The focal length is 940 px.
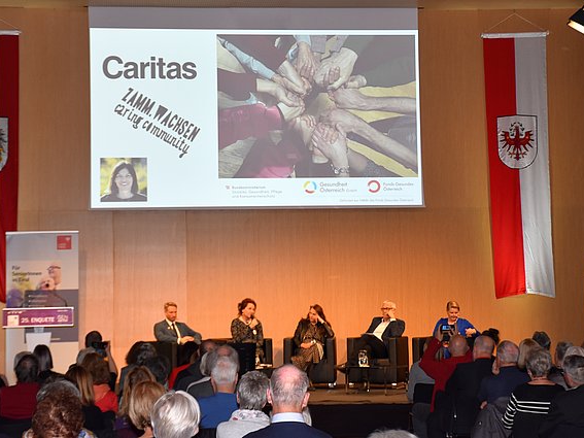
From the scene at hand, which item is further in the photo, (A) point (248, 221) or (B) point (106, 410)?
(A) point (248, 221)

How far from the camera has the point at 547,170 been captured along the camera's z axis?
12.2 metres

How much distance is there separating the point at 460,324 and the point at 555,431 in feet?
19.8

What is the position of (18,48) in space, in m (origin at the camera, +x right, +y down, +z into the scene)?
(-3.44, -2.13, 11.80)

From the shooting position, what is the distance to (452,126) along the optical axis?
1239 cm

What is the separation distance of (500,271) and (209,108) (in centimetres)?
421

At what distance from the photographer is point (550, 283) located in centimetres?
1197

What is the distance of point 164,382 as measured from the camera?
5.89 metres

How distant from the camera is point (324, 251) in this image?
39.7ft

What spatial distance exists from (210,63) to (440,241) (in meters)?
3.72

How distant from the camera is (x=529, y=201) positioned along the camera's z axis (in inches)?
479

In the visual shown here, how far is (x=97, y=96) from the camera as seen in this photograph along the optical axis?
1158cm

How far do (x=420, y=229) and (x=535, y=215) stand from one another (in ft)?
4.78

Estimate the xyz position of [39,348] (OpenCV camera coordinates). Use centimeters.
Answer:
(-173, 89, 643)

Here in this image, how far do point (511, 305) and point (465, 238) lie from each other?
1052 mm

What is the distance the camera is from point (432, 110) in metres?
12.4

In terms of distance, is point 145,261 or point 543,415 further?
point 145,261

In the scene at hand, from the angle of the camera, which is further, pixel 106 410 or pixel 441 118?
pixel 441 118

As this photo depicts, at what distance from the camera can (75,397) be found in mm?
3193

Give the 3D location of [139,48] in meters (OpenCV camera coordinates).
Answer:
(-1.89, -2.10, 11.66)

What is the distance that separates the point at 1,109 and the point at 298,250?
411 centimetres
